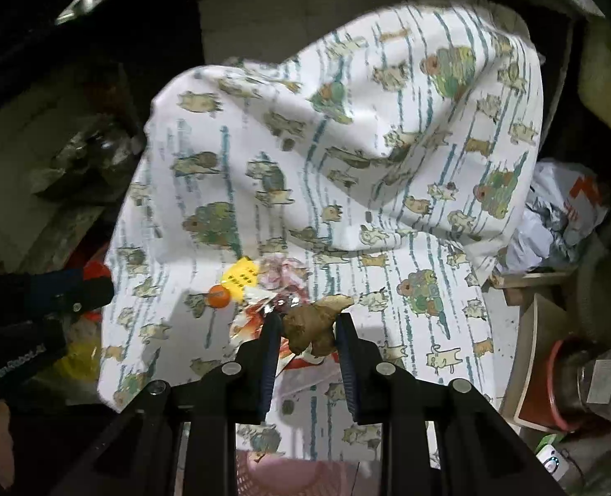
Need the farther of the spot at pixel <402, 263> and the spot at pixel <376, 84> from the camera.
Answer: the spot at pixel <402, 263>
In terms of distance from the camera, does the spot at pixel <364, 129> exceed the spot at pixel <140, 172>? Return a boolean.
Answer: false
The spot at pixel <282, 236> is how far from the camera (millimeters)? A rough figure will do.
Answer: 347 mm
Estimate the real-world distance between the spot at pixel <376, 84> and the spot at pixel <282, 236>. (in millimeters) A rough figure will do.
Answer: 227 mm
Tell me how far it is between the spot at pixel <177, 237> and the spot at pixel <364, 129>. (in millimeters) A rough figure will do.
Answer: 260 mm
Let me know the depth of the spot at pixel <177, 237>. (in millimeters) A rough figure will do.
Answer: 304 mm
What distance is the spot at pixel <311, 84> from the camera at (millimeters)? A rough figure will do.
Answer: 249 mm
